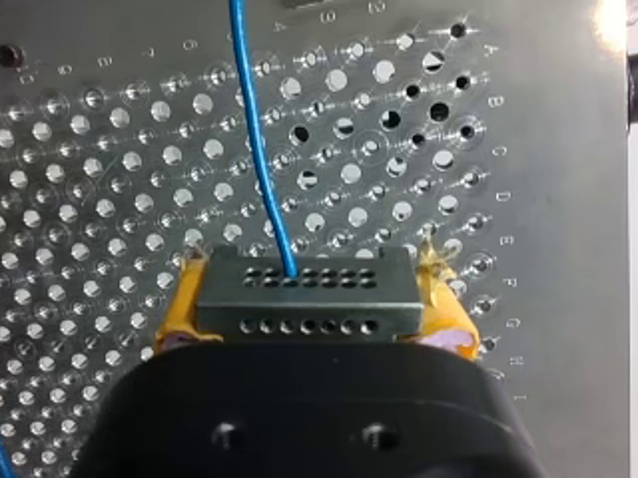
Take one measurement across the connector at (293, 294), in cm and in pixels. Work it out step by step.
True span ≈ 4.4 cm
Edges: (196, 294), (419, 294)
Apparent span = 419 - 196 = 223 px
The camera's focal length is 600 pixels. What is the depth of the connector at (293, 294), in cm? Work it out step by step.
Depth = focal length * true span / apparent span = 600 * 4.4 / 223 = 11.8 cm
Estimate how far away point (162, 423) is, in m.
0.07
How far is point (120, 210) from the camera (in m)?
0.29
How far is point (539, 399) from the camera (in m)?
0.29
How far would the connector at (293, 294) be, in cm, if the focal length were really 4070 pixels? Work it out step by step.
Depth = focal length * true span / apparent span = 4070 * 4.4 / 223 = 80.3 cm
